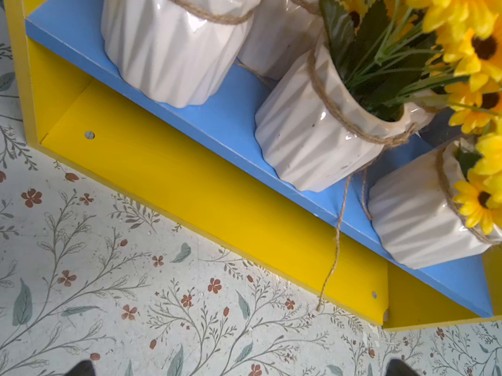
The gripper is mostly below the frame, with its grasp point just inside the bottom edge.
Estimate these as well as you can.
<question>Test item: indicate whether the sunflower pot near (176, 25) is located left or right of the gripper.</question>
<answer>left</answer>
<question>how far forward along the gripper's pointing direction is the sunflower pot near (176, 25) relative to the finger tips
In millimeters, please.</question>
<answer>124 mm</answer>
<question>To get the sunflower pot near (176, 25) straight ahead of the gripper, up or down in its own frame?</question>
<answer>up</answer>
